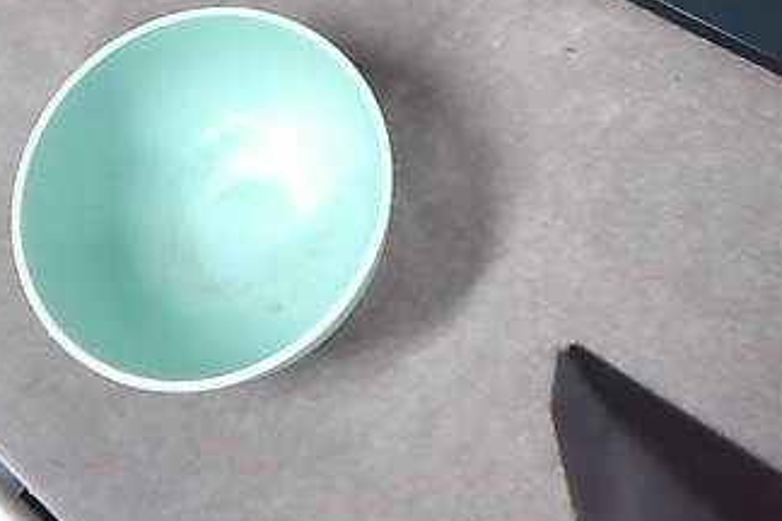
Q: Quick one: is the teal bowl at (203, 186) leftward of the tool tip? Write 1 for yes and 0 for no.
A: 1
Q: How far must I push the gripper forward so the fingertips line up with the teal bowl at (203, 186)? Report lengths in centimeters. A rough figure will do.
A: Approximately 25 cm.
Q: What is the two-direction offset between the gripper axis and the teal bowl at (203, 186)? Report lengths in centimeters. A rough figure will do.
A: 2 cm to the left and 9 cm down.
